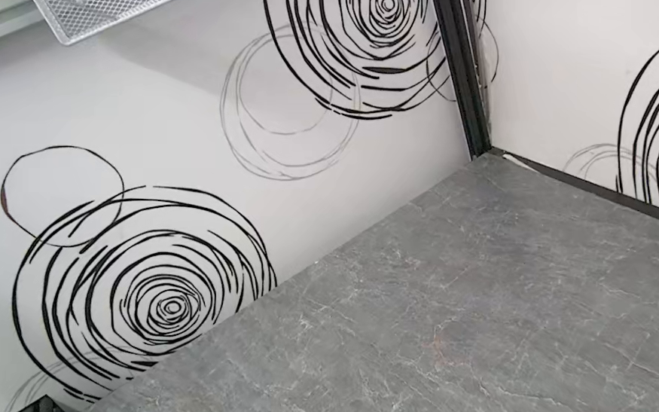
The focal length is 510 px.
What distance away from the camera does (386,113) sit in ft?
2.61

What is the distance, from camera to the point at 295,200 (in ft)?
2.56

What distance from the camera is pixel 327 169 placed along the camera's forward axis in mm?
784

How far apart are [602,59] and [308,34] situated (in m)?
0.38

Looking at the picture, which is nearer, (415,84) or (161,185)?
(161,185)

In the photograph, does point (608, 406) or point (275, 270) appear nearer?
point (608, 406)

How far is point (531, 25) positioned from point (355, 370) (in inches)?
19.15

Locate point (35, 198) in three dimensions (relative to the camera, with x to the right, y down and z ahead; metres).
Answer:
(-0.333, -0.004, 0.663)

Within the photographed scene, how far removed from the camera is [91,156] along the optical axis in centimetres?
67.2

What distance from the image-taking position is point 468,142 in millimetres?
859

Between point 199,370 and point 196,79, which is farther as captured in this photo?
point 196,79

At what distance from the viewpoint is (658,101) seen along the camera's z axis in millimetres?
531

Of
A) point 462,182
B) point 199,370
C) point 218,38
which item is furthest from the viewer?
point 462,182

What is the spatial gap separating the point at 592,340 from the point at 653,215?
0.693ft

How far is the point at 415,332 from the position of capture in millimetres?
542

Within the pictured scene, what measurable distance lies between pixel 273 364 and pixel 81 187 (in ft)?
1.01

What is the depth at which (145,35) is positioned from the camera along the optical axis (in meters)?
0.66

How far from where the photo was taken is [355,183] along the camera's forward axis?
807mm

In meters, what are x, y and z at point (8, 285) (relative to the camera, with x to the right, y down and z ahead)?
(-0.375, 0.094, 0.676)

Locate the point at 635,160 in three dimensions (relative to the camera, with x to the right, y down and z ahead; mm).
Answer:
(385, -55, 587)

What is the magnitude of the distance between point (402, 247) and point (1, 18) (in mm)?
485

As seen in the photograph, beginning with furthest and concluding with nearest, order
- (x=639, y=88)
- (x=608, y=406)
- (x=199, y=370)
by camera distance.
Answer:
1. (x=199, y=370)
2. (x=639, y=88)
3. (x=608, y=406)

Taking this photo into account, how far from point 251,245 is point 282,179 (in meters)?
0.10
